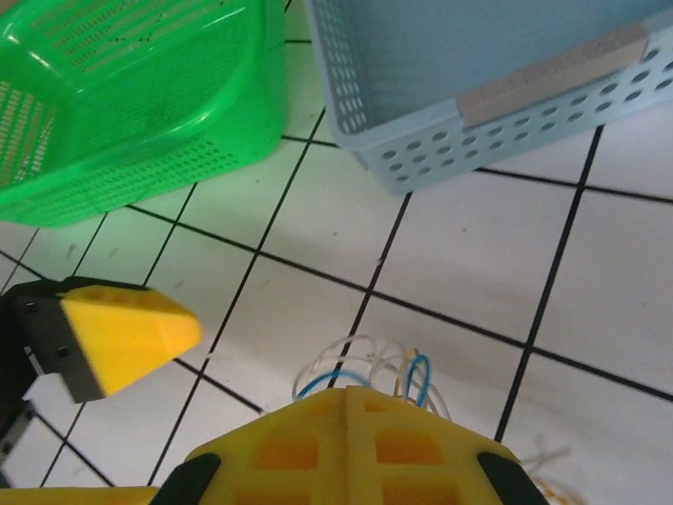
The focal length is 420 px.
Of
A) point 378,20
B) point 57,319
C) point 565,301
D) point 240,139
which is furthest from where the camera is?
point 378,20

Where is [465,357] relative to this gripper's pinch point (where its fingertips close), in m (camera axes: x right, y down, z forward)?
(0.072, 0.023, 0.143)

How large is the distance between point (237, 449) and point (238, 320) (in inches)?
9.81

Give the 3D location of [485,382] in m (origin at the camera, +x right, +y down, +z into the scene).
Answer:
(0.082, 0.069, 0.228)

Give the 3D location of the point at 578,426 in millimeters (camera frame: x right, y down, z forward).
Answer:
(120, 84, 204)

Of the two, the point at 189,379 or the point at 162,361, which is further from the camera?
the point at 189,379

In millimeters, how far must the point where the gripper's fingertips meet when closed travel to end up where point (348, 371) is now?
172

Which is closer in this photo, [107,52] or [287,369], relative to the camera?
[287,369]

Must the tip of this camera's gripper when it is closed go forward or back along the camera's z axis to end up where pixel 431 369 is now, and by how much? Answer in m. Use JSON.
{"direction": "forward", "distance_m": 0.148}

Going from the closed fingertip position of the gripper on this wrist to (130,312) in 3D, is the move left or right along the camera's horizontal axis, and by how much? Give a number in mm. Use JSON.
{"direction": "left", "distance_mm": 98}

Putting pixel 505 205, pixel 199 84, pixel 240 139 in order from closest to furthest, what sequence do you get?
pixel 505 205
pixel 240 139
pixel 199 84

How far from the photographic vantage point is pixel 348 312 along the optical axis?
27.4cm

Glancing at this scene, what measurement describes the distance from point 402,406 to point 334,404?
0.013 m

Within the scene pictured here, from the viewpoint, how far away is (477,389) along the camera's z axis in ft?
0.747

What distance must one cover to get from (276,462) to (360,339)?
0.197 meters

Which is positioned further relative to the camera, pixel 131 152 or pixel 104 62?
pixel 104 62

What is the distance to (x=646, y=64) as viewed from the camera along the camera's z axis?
20.0cm

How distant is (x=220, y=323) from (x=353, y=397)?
0.248 m

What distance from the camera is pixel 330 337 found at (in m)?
0.274

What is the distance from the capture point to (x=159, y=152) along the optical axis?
0.982 ft

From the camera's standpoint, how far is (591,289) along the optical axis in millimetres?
221

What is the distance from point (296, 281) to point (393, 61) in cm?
18.8

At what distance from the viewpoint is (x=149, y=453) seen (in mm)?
299

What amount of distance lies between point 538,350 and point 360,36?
0.925 ft

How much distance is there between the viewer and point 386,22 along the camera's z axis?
343 mm

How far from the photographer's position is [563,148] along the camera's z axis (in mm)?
253

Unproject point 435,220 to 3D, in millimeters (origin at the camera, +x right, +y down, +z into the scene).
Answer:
(65, -24, 271)
